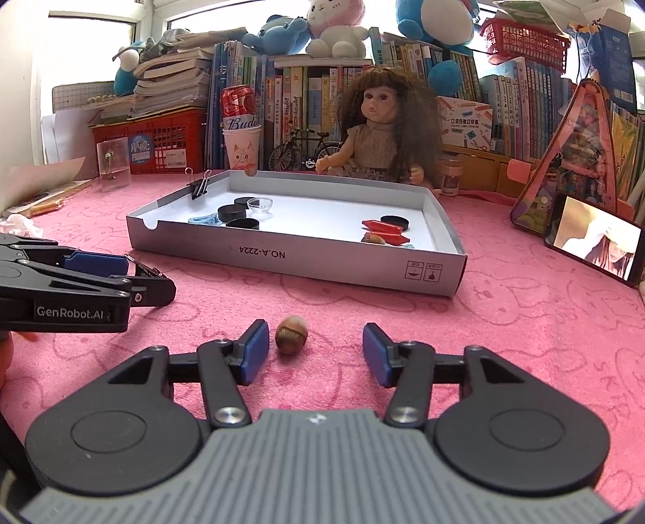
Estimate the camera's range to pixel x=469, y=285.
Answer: 23.2 cm
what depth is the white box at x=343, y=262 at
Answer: 21.7 cm
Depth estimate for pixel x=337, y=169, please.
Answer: 50.2 cm
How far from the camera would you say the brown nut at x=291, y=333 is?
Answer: 15.9 cm
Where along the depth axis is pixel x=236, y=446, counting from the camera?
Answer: 4.6 cm
